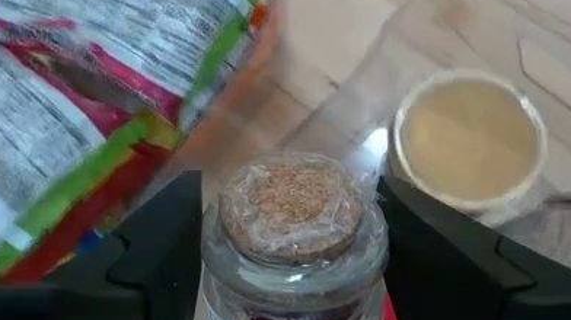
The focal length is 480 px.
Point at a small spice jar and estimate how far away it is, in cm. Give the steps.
Position in the image: (294, 227)
Opposite edges: (206, 264), (385, 264)
Size in the image = 385 - 206 = 179 px
Real size ≈ 3.3 cm
Distance from the camera = focal length · real size / size in the image = 480 · 3.3 / 179 = 8.8 cm
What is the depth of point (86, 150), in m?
0.222
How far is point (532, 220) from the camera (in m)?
0.212
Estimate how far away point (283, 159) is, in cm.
9.9
